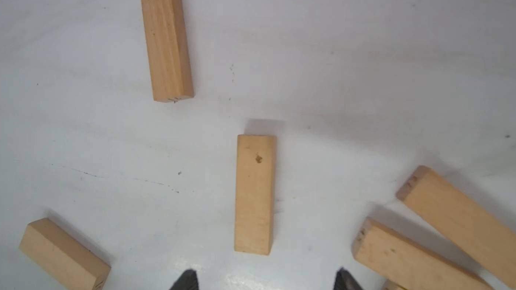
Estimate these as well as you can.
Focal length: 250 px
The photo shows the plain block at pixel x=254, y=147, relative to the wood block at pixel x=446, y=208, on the left.
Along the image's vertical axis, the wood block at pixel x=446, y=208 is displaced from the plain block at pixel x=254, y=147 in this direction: down.
